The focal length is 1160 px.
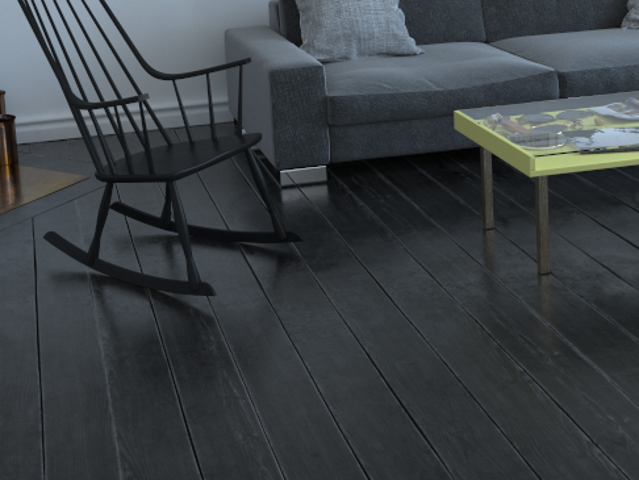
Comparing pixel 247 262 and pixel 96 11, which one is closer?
pixel 247 262

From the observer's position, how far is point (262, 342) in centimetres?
332

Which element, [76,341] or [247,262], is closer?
[76,341]

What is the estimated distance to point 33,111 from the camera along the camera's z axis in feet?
17.7

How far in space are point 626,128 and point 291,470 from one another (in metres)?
9.53

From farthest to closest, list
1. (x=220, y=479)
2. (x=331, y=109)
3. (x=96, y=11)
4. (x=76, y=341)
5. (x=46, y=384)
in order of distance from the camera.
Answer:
1. (x=96, y=11)
2. (x=331, y=109)
3. (x=76, y=341)
4. (x=46, y=384)
5. (x=220, y=479)

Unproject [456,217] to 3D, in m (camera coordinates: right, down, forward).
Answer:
(0.48, -0.08, 4.22)

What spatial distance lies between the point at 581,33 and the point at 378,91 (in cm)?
130

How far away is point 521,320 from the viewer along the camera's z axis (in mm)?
3406

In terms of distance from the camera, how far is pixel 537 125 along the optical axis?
12.0m

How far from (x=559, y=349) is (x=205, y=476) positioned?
106cm

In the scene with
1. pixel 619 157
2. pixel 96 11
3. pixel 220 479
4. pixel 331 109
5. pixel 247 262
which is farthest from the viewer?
pixel 96 11

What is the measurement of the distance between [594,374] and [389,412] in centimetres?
54

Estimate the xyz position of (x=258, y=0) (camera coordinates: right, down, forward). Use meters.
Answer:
(-0.29, -1.14, 5.51)

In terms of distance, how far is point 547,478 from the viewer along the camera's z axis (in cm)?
266

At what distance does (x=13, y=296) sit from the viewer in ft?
12.1

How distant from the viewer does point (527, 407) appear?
2948 millimetres

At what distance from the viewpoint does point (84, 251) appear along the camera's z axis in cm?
386

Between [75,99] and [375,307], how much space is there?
44.6 inches

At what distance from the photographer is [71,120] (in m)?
5.45

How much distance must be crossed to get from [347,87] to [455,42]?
950mm

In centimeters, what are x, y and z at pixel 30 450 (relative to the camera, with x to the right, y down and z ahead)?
(-68, 49, 280)

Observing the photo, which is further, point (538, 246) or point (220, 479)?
point (538, 246)
